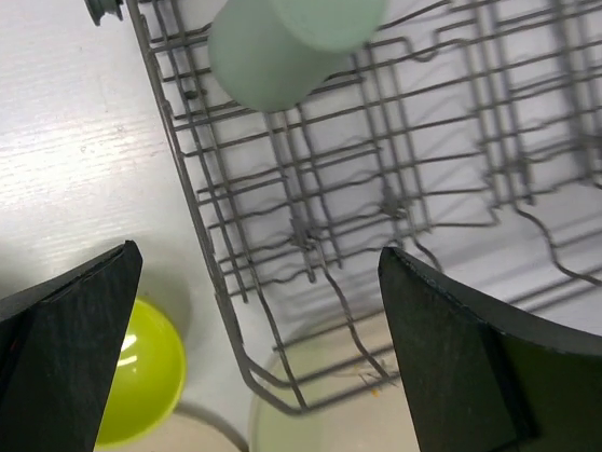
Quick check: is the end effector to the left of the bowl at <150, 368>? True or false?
false
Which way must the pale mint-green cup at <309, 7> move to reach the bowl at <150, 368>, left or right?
left
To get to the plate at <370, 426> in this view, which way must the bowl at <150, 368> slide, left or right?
right
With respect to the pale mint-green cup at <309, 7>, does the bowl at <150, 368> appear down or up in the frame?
down
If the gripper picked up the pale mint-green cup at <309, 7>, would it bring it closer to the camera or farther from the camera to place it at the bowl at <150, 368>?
farther
